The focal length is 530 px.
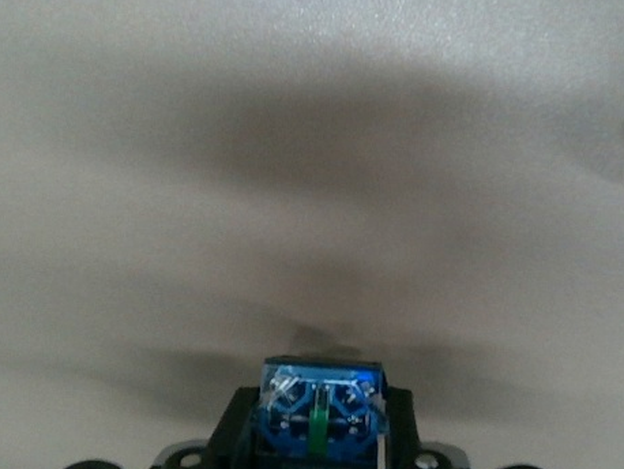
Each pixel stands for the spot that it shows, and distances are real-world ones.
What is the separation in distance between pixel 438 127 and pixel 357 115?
0.075 feet

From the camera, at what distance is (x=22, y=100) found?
158 mm

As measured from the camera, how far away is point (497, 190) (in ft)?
0.49

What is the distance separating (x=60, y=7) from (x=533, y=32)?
12.9 cm

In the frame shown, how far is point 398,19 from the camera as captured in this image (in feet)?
0.46

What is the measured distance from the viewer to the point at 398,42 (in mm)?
141

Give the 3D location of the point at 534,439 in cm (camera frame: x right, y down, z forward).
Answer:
(7.6, 7.0, 17.3)

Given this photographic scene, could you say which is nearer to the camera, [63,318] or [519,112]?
[519,112]

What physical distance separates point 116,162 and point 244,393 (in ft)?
0.25

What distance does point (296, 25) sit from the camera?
14.3cm

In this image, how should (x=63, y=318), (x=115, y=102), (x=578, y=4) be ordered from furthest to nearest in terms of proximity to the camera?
(x=63, y=318) > (x=115, y=102) > (x=578, y=4)

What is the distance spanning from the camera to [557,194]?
14.8 centimetres

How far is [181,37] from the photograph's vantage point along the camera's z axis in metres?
0.15

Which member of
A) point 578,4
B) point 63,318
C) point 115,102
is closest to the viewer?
point 578,4

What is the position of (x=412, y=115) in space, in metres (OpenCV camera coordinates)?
(0.028, -0.034, 0.146)

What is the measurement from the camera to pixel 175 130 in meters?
0.15

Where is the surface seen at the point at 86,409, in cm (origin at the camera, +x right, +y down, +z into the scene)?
(-7.7, 6.0, 18.8)

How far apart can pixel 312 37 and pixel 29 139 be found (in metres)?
0.09

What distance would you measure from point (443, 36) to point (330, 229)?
0.208ft

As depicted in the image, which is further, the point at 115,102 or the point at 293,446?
the point at 115,102

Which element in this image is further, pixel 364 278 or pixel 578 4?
pixel 364 278

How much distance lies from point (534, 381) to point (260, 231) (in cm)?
10.1

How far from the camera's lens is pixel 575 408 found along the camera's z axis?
0.17 meters
